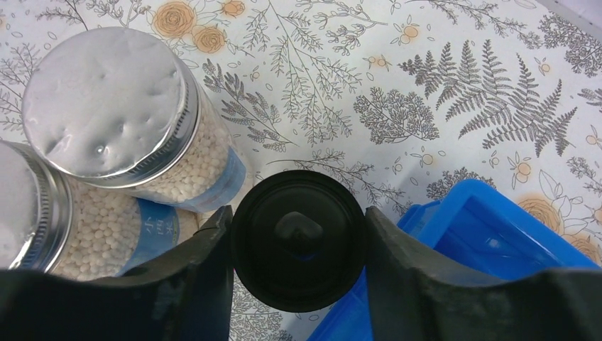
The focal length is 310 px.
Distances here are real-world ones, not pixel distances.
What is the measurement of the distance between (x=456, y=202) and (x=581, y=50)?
0.245 meters

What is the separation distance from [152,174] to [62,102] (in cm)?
3.8

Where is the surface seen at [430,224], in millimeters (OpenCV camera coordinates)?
(66, 26, 159)

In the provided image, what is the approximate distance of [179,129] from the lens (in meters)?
0.105

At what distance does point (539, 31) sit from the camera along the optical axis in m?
0.282

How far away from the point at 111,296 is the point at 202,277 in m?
0.037

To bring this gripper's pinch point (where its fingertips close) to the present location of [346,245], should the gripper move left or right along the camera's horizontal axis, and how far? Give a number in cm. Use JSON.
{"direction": "right", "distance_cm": 1.9}

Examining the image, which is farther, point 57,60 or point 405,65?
point 405,65

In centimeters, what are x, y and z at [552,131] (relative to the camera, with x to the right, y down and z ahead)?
(21.3, -3.6, 26.1)

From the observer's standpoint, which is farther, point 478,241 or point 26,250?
point 478,241

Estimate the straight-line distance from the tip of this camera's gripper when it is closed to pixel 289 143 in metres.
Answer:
0.117

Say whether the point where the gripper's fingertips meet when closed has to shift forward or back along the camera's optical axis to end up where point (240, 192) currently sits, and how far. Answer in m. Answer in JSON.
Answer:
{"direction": "forward", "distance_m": 0.066}

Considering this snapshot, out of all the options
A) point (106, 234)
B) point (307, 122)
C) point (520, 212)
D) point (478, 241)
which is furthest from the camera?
point (307, 122)

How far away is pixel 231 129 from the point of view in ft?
0.851

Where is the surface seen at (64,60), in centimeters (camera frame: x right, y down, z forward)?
(-8.4, -4.0, 10.6)

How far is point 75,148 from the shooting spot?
0.327 ft

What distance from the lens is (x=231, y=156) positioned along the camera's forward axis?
0.167 m

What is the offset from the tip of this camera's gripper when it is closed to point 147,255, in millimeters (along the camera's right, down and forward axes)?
(-84, 26, 16)

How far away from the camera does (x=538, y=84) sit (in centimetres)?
27.0

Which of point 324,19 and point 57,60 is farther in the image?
point 324,19

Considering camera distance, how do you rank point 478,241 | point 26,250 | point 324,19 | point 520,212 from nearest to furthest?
point 26,250
point 520,212
point 478,241
point 324,19

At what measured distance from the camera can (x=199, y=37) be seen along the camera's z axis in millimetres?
279

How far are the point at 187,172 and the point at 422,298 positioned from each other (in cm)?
10.7

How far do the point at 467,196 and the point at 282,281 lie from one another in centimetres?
10.7

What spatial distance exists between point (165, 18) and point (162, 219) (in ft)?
0.672

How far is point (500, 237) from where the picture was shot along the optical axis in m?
0.176

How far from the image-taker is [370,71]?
0.892 ft
